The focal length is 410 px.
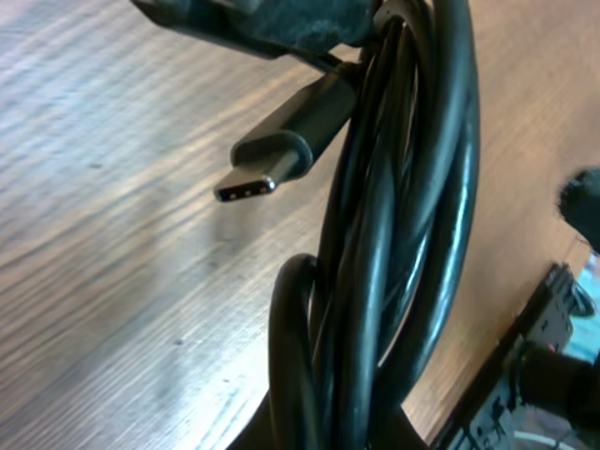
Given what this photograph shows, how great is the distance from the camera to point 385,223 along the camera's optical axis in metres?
0.061

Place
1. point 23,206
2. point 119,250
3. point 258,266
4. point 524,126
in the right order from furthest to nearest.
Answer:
point 524,126 → point 258,266 → point 119,250 → point 23,206

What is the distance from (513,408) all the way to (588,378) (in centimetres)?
9.1

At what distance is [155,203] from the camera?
0.894 feet

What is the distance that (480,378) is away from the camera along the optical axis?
1.388 ft

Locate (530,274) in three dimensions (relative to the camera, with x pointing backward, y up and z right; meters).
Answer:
(-0.471, -0.061, 0.283)

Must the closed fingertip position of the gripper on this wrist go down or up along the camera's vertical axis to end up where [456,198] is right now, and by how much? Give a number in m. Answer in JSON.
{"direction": "up", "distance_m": 0.038}

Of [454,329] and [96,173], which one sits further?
[454,329]

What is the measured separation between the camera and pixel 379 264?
0.196 ft

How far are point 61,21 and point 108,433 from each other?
248 millimetres

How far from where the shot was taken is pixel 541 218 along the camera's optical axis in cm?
48.0

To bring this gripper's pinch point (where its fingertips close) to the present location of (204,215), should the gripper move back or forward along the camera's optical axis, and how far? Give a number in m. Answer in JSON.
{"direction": "forward", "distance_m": 0.193}

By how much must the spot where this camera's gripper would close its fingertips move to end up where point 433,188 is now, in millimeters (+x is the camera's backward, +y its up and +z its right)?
(35, 39, 12)

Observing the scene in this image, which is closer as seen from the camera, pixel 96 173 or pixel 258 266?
pixel 96 173

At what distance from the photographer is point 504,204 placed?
0.444m

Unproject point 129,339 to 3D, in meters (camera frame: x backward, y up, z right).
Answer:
(-0.267, -0.072, -0.107)

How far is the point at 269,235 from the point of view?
0.310m

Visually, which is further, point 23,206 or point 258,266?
point 258,266

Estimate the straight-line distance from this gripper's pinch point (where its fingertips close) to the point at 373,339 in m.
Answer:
0.039

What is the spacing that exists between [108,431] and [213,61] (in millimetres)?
250

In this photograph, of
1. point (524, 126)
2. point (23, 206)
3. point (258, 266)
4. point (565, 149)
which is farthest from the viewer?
point (565, 149)

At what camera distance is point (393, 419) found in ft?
0.202

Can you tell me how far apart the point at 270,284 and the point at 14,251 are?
0.157 m

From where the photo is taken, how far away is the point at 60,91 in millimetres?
247

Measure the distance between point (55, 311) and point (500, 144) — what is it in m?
0.436

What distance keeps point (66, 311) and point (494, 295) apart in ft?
1.325

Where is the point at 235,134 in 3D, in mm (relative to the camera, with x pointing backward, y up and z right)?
(-296, 65, -45)
